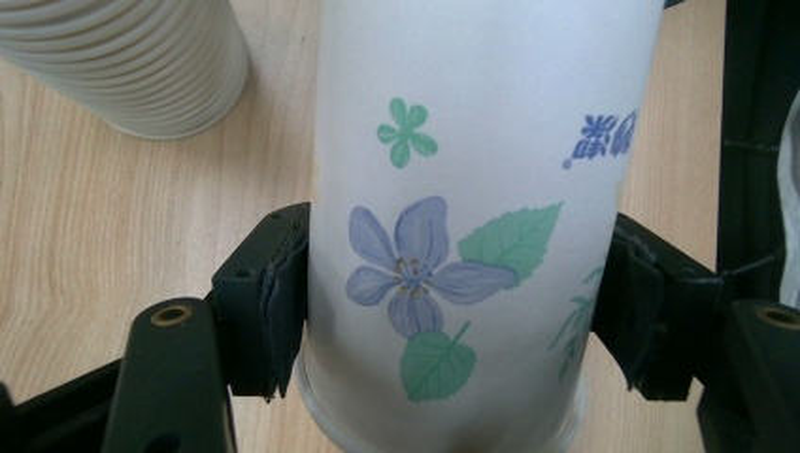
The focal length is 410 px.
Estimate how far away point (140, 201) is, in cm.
17.4
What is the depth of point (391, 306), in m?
0.07
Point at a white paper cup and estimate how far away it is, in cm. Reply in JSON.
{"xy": [482, 91], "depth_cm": 5.6}
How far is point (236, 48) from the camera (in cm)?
16.8
